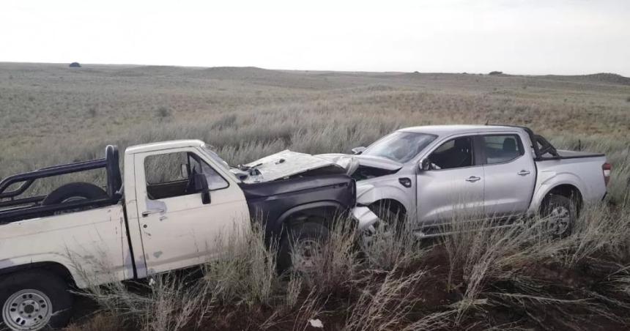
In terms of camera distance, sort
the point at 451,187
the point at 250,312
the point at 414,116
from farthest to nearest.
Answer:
the point at 414,116
the point at 451,187
the point at 250,312

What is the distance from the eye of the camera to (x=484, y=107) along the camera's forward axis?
32.9 metres

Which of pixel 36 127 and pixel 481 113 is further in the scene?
pixel 481 113

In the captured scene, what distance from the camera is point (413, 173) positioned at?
6.41 m

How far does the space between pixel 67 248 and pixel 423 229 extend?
449 centimetres

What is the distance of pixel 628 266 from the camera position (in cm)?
476

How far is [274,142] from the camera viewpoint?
44.5 ft

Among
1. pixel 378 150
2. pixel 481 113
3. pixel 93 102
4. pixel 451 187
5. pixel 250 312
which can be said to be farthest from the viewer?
pixel 93 102

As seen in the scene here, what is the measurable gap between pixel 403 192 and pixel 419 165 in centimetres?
50

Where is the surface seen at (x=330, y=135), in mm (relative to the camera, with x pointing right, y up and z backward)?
(494, 954, -14016)

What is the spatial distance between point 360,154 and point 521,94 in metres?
49.3

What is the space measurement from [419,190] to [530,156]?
206 centimetres

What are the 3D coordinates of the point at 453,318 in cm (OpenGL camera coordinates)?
(122, -135, -394)

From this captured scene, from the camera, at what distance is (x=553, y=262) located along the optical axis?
5.03m

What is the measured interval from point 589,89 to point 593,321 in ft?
259

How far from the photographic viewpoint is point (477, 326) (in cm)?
385

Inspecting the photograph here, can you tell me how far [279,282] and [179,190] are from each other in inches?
81.1

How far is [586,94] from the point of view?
57.3 metres

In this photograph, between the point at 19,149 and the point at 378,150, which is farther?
the point at 19,149

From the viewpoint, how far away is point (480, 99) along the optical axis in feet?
123

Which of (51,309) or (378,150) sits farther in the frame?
(378,150)

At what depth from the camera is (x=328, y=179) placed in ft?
17.3

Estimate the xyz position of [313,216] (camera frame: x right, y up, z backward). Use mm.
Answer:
(-22, -621, -5445)
